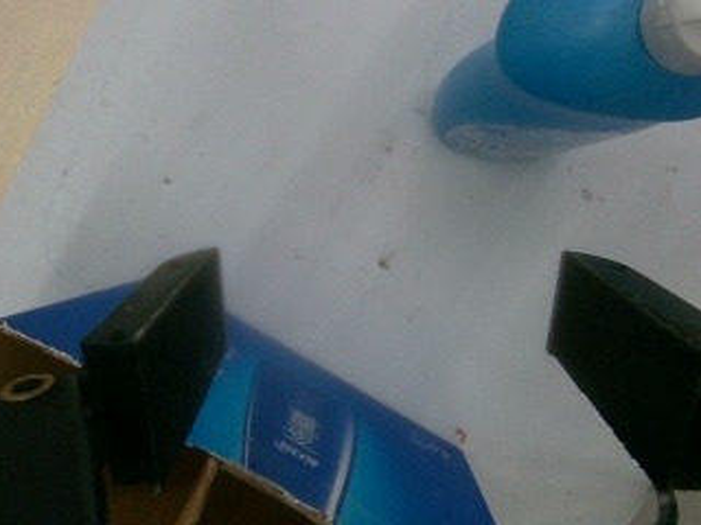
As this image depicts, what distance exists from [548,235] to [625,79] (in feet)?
0.602

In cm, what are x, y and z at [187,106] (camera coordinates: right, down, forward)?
(-10.8, -10.3, 31.1)

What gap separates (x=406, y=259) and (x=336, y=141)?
0.092 m

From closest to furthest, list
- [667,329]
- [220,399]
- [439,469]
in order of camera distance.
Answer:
[667,329], [220,399], [439,469]

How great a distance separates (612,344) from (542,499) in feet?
1.043

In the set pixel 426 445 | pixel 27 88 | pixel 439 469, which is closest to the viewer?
pixel 439 469

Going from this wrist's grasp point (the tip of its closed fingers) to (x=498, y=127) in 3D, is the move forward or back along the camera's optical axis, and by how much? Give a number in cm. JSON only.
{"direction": "forward", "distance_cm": 11.7}

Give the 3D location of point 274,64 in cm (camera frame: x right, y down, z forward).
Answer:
(-4.9, -12.9, 30.8)

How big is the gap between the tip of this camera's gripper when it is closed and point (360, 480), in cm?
13.5

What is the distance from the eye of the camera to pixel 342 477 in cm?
20.7

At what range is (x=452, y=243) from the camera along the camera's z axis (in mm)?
323

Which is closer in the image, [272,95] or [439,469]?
[439,469]

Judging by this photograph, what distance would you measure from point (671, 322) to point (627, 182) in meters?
0.289

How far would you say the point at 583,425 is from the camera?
0.340 metres

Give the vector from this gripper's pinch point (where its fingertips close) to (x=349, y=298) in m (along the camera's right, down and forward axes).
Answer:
(-0.008, 0.017, 0.213)

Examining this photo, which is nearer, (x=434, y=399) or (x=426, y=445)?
(x=426, y=445)

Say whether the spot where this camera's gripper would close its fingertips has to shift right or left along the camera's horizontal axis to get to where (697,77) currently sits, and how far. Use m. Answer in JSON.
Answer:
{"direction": "right", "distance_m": 0.098}

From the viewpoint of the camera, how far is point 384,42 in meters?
0.308

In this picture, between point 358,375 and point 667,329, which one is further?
point 358,375

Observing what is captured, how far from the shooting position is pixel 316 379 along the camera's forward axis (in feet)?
0.994

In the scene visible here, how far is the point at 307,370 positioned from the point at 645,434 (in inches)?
9.68

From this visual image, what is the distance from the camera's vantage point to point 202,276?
93mm

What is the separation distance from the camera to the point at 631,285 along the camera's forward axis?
8.6 centimetres

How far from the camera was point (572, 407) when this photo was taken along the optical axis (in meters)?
0.339

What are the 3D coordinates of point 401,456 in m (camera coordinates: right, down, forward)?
(0.029, 0.109, 0.266)

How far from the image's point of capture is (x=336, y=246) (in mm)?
322

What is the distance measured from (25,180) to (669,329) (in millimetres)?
367
